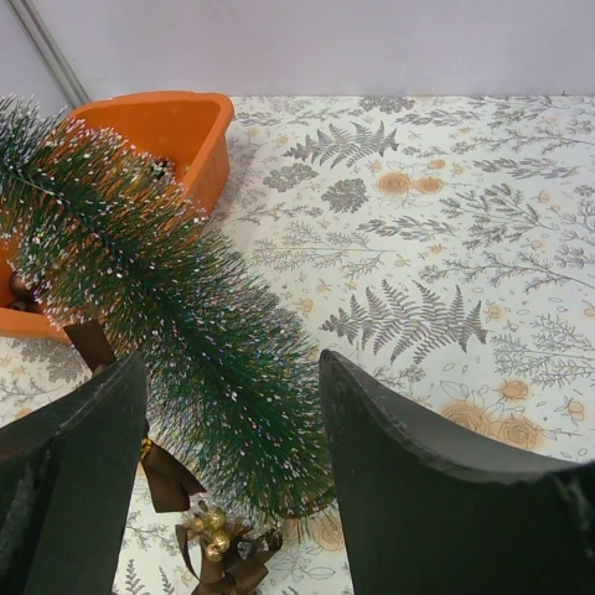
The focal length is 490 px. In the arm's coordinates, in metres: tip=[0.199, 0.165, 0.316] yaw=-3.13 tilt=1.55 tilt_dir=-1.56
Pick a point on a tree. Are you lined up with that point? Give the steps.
Tree: pixel (119, 248)
Spot straight below the gripper: (356, 562)
Gap right in the image ≈ -0.057 m
Gap up in the image ≈ 0.082 m
Image right, in the arm's axes = (cos(yaw), sin(yaw)) = (cos(-3.13), sin(-3.13)) = (-1.000, -0.012)
Image up, in the arm's axes = (-sin(yaw), cos(yaw)) = (0.012, -1.000)
Move = gap right × image right + gap up × image up = -0.057 × (-1.000, -0.012) + 0.082 × (0.012, -1.000) = (0.058, -0.081) m
Target = tip + move = (0.199, 0.165) + (0.058, -0.081) = (0.257, 0.084) m
Distance to move = √(0.058² + (-0.081)²) = 0.100 m
Lined up (within 0.02 m)? 0.100 ≥ 0.02, so no
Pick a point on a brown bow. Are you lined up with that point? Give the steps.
Brown bow: pixel (234, 575)
Spot straight below the gripper: (356, 562)
Gap right in the image ≈ -0.072 m
Gap up in the image ≈ -0.018 m
Image right, in the arm's axes = (cos(yaw), sin(yaw)) = (cos(-3.13), sin(-3.13)) = (-1.000, -0.012)
Image up, in the arm's axes = (-sin(yaw), cos(yaw)) = (0.012, -1.000)
Move = gap right × image right + gap up × image up = -0.072 × (-1.000, -0.012) + (-0.018) × (0.012, -1.000) = (0.072, 0.019) m
Target = tip + move = (0.199, 0.165) + (0.072, 0.019) = (0.271, 0.184) m
Distance to move = √(0.072² + 0.019²) = 0.074 m
Lined up (within 0.02 m)? 0.074 ≥ 0.02, so no
